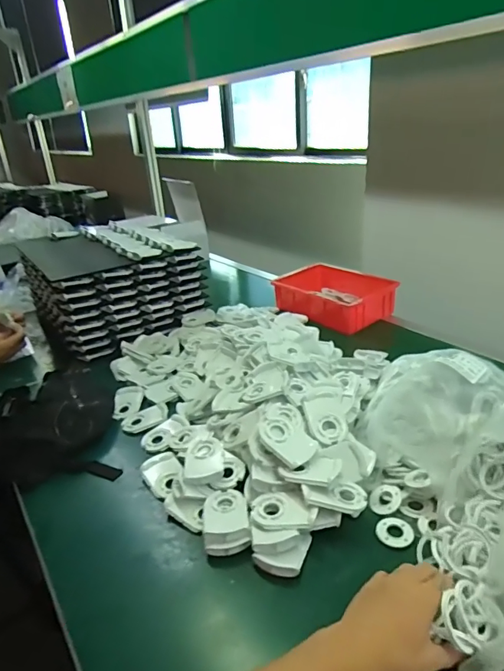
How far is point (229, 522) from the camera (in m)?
0.587
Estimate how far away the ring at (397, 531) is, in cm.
58.2
